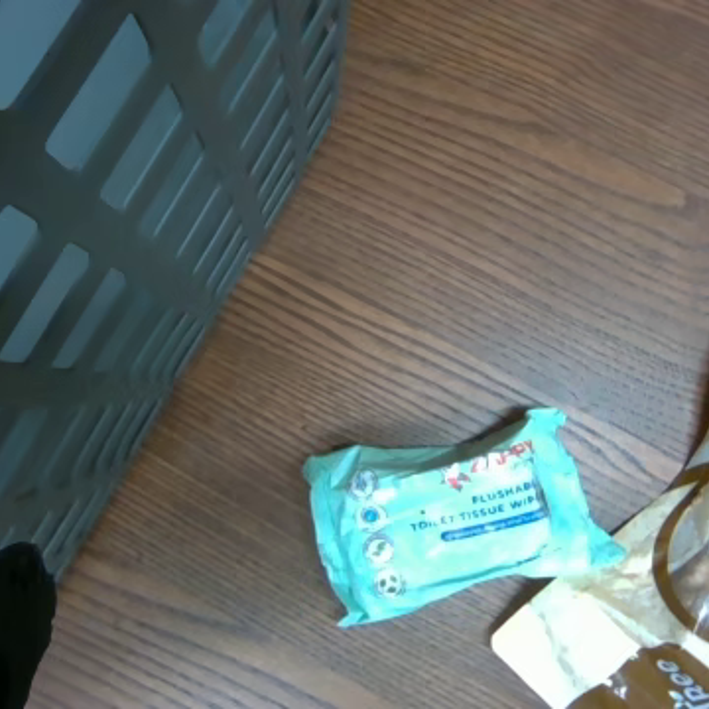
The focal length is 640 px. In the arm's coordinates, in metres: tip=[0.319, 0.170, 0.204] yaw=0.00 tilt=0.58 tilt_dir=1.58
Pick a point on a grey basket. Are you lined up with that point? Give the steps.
Grey basket: at (18, 160)
Going straight down, the gripper lands at: (364, 488)
Offset right in the picture ≈ -0.059 m
Offset up in the picture ≈ 0.068 m
Picture right, in the arm's axes = (cos(yaw), sin(yaw)) = (cos(0.00), sin(0.00)) = (1.000, 0.000)
Picture up, in the arm's axes = (-sin(yaw), cos(yaw)) = (0.000, 1.000)
Move = offset right × picture right + offset up × picture up = -0.059 × (1.000, 0.000) + 0.068 × (0.000, 1.000) = (-0.059, 0.068) m
Goal = tip + move = (0.319, 0.170) + (-0.059, 0.068) = (0.260, 0.238) m
Distance to move = √((-0.059)² + 0.068²) = 0.090 m
Lined up (within 0.02 m)? 0.090 ≥ 0.02, so no
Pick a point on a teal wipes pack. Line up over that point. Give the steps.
Teal wipes pack: at (448, 518)
Going straight down, the gripper lands at: (364, 488)
Offset right in the picture ≈ 0.036 m
Offset up in the picture ≈ -0.013 m
Picture right, in the arm's axes = (cos(yaw), sin(yaw)) = (cos(0.00), sin(0.00)) = (1.000, 0.000)
Picture up, in the arm's axes = (-sin(yaw), cos(yaw)) = (0.000, 1.000)
Move = offset right × picture right + offset up × picture up = 0.036 × (1.000, 0.000) + (-0.013) × (0.000, 1.000) = (0.036, -0.013) m
Goal = tip + move = (0.319, 0.170) + (0.036, -0.013) = (0.355, 0.157) m
Distance to move = √(0.036² + (-0.013)²) = 0.038 m
Already lined up (within 0.02 m)? 0.038 ≥ 0.02, so no
